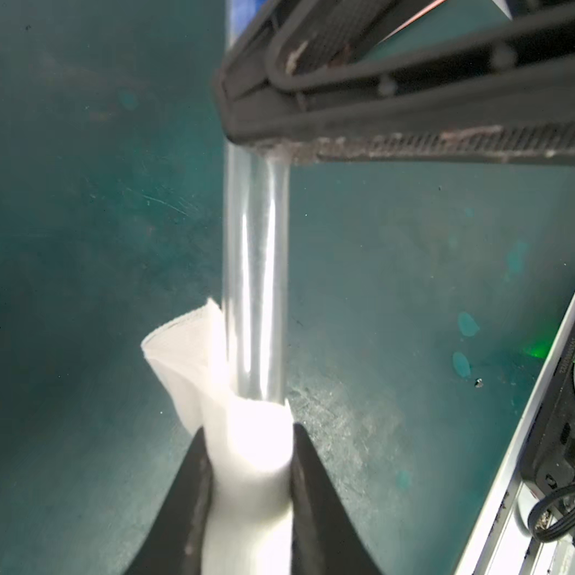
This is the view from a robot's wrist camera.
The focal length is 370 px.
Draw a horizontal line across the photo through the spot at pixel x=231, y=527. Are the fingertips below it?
No

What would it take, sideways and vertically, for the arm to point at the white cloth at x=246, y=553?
Left: 0.1 cm and down: 0.5 cm

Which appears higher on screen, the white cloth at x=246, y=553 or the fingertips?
The fingertips

